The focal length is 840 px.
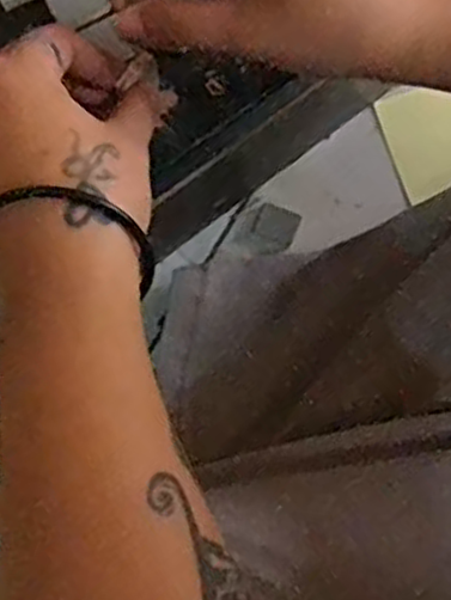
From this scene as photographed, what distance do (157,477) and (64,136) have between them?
0.11 m

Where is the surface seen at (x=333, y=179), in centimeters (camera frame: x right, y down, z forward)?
(6.3, -7.0, 49.1)

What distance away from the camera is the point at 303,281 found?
1.471ft

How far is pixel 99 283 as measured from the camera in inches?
10.12

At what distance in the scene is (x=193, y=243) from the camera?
19.13 inches

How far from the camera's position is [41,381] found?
0.24m

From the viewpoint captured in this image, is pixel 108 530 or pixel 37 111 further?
pixel 37 111

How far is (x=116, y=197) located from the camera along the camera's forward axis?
0.27m

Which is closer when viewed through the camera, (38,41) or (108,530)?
(108,530)

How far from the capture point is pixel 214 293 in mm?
443

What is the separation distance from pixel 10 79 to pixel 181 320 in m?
0.19

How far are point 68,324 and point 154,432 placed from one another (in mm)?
41

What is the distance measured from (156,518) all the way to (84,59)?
173mm

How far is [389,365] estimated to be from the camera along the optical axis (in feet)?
1.25

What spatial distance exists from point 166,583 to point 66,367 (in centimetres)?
6.5

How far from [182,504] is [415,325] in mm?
174

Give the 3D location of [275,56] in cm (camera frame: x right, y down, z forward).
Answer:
(1.7, -8.2, 27.9)

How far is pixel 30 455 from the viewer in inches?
9.49

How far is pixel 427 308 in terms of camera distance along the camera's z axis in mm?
379

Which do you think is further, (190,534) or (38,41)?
(38,41)

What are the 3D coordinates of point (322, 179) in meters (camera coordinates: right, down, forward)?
(0.057, -0.071, 0.491)
